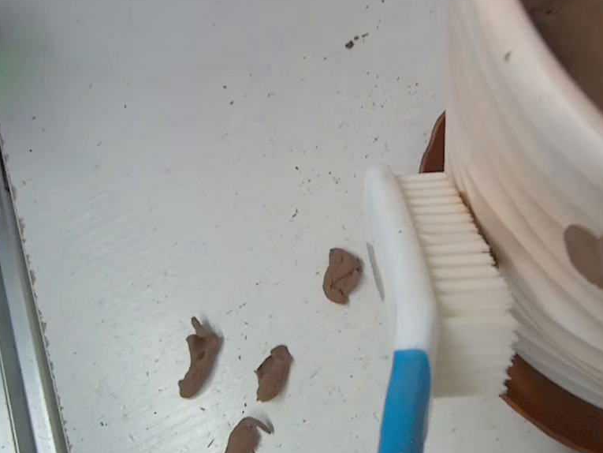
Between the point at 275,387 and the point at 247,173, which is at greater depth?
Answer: The point at 247,173.
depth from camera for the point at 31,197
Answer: 12.0 inches.
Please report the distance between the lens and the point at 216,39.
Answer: 12.8 inches.
